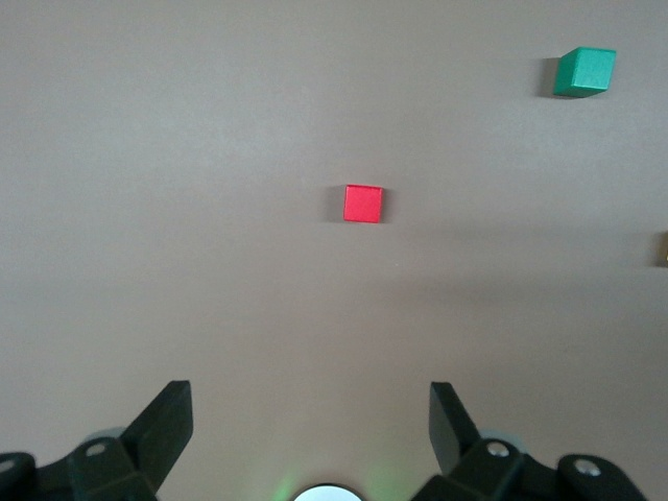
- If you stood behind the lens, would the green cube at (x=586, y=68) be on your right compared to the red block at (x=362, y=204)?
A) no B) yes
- B
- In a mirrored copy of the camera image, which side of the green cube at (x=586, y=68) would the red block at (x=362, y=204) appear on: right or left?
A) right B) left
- A
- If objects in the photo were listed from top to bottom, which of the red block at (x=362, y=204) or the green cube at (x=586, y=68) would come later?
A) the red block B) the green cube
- A
